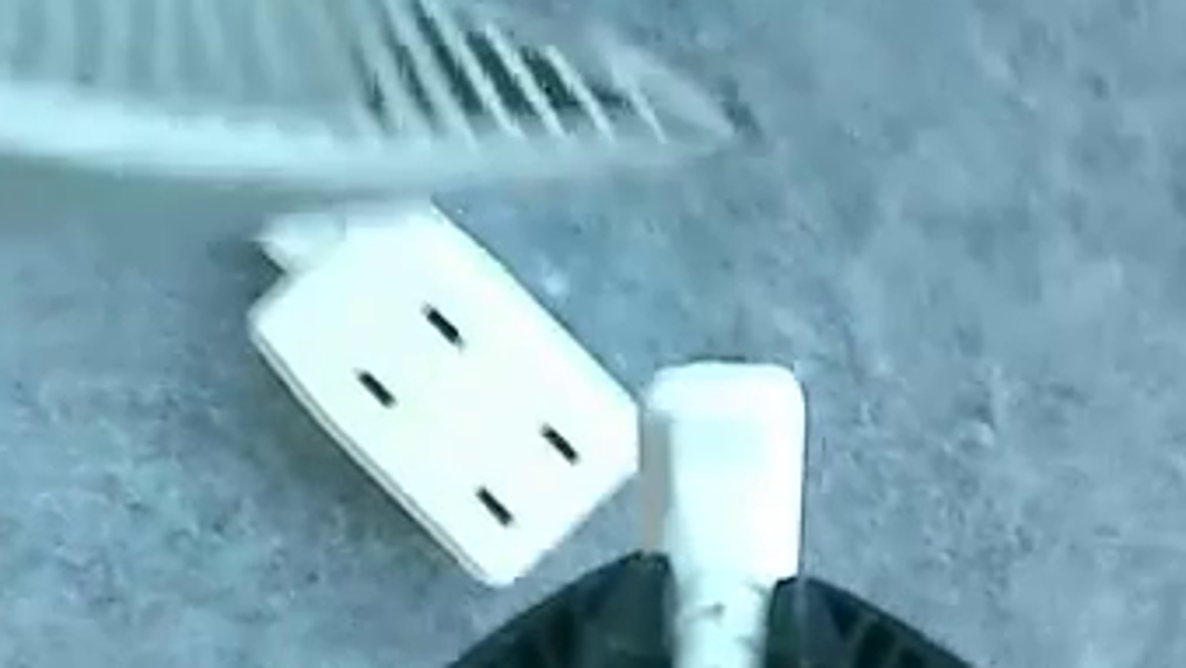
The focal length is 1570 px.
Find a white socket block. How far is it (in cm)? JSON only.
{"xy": [449, 389], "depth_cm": 20.6}
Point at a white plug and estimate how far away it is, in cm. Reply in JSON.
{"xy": [718, 470], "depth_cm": 13.2}
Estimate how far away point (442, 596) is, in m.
0.23
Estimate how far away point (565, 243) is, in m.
0.22
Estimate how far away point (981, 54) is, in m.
0.23
